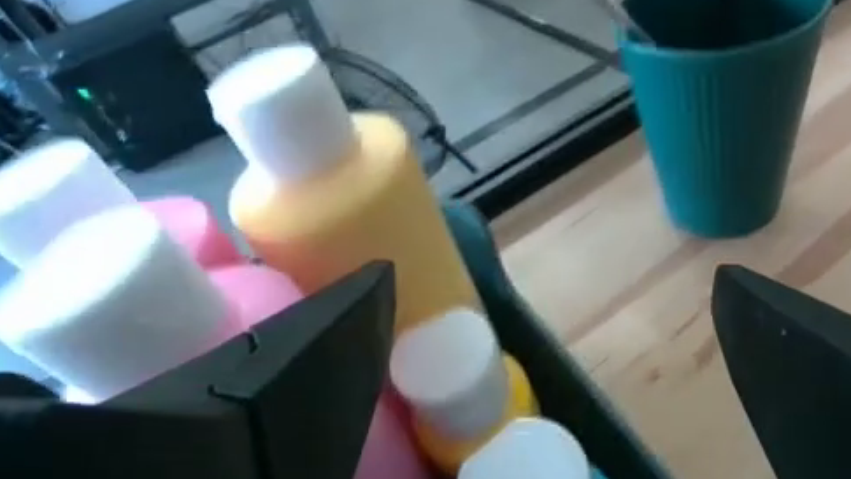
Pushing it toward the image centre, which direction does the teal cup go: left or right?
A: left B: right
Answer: A
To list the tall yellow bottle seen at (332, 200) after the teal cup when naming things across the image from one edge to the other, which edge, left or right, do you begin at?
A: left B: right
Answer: B
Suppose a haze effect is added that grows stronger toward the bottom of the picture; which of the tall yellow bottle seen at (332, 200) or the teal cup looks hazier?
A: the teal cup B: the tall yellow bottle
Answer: B
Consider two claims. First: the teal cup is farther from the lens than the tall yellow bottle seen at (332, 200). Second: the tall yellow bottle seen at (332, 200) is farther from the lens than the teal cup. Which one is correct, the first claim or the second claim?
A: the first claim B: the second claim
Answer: A
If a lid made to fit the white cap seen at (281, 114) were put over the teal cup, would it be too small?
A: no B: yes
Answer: B
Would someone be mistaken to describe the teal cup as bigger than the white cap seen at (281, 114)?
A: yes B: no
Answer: B
